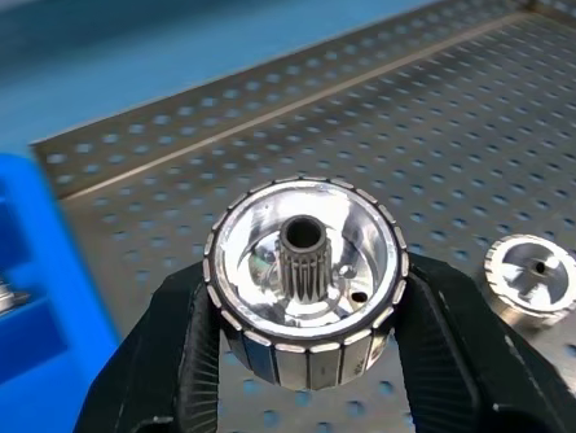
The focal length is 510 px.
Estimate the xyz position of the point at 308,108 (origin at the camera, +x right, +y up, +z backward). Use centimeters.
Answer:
(1.3, 6.8, -31.8)

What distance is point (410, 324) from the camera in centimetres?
9.2

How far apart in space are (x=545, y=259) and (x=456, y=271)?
165mm

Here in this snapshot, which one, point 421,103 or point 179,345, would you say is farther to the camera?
point 421,103

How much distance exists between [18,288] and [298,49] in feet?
0.660

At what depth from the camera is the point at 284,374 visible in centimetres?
9.2

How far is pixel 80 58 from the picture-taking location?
346 mm

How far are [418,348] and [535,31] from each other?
0.368 m

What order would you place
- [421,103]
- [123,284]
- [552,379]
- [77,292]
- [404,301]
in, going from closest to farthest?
[552,379] < [404,301] < [77,292] < [123,284] < [421,103]

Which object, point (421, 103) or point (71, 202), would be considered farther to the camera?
point (421, 103)

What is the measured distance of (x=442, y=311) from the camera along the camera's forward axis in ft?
0.264

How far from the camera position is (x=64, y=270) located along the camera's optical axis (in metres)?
0.169

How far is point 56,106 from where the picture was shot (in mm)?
313

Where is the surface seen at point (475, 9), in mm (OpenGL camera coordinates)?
(137, 151, -372)

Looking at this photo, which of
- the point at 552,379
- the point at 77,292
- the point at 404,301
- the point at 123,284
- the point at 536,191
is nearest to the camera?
the point at 552,379

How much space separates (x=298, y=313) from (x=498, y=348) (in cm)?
3.4

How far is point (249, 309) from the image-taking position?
9.0 centimetres

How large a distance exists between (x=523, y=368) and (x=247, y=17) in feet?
1.216

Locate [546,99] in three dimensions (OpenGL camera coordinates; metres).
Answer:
(0.164, 0.075, -0.329)

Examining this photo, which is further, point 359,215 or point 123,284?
point 123,284

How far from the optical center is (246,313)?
0.089m

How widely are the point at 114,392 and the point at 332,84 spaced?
29.0cm

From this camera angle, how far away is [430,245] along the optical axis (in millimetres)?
252
